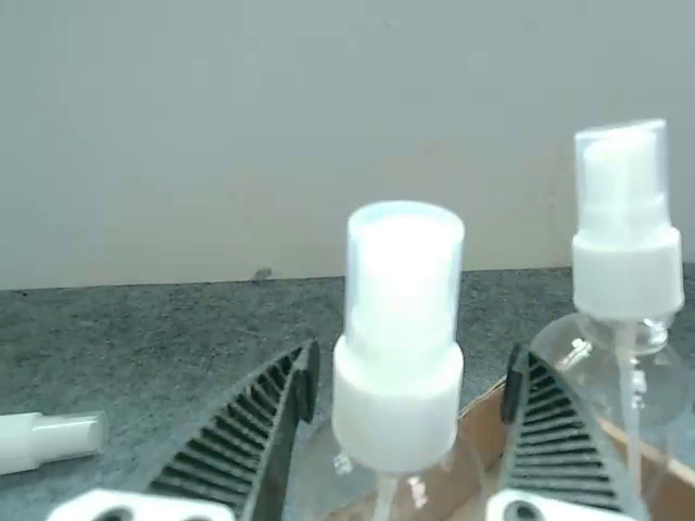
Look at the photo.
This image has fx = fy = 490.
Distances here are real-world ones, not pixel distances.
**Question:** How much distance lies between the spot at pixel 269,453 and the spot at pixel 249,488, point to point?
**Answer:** 0.9 centimetres

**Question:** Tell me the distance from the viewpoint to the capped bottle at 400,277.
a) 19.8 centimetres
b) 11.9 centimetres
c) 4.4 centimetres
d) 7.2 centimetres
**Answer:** d) 7.2 centimetres

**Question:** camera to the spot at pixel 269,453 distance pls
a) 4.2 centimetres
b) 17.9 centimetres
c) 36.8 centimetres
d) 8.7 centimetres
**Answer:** d) 8.7 centimetres

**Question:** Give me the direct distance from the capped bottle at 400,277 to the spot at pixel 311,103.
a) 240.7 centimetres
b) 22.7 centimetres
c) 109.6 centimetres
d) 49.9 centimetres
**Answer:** b) 22.7 centimetres

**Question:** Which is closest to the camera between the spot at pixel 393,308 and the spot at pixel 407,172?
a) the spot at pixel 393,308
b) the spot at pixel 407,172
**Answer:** a) the spot at pixel 393,308

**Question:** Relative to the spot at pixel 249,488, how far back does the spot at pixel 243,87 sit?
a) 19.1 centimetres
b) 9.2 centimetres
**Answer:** a) 19.1 centimetres

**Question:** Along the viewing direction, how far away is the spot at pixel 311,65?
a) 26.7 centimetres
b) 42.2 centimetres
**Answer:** a) 26.7 centimetres

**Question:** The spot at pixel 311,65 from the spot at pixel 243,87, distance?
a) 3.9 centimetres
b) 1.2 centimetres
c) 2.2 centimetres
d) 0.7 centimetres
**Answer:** a) 3.9 centimetres

